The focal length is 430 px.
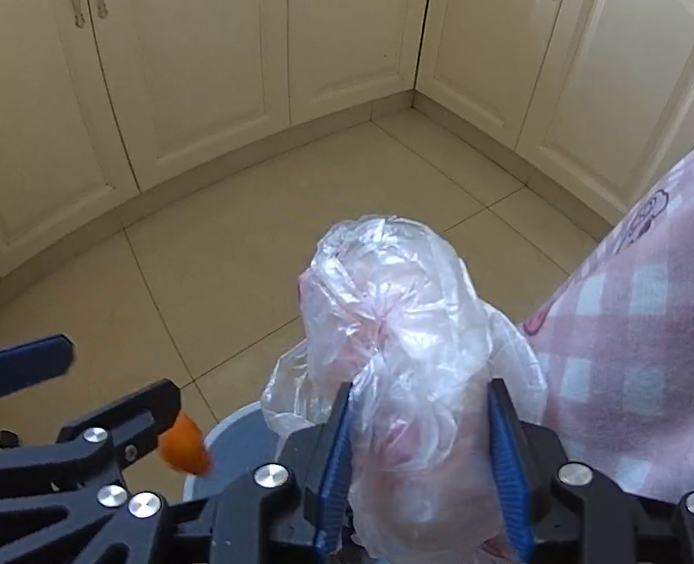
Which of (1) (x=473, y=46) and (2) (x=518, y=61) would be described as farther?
(1) (x=473, y=46)

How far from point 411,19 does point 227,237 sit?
77.5 cm

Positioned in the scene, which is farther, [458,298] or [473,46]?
[473,46]

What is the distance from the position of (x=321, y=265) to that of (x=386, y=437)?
0.206ft

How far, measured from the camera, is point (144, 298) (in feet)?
2.836

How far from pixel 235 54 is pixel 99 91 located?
0.315 m

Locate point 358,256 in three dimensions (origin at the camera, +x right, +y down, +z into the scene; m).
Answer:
(0.004, -0.008, 0.141)

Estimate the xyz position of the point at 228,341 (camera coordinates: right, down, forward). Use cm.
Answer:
(-23.0, 11.2, 80.8)

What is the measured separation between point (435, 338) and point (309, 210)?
3.066ft

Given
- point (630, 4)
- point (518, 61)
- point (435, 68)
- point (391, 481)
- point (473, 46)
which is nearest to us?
point (391, 481)

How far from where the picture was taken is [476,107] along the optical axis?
3.605ft

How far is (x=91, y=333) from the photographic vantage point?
2.656 feet

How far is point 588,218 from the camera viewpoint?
3.140 feet

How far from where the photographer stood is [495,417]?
0.099 meters

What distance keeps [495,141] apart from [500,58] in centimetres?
24.6

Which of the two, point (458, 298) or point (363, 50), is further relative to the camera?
point (363, 50)

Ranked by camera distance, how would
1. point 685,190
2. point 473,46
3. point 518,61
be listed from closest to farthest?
point 685,190, point 518,61, point 473,46

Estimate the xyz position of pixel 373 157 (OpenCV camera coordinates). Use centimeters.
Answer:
(6.7, -34.2, 115.5)

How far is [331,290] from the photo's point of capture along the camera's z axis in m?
0.139

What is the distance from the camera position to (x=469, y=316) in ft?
0.389

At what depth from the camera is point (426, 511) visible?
4.13 inches

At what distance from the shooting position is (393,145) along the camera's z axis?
119.3cm

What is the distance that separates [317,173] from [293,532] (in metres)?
1.093
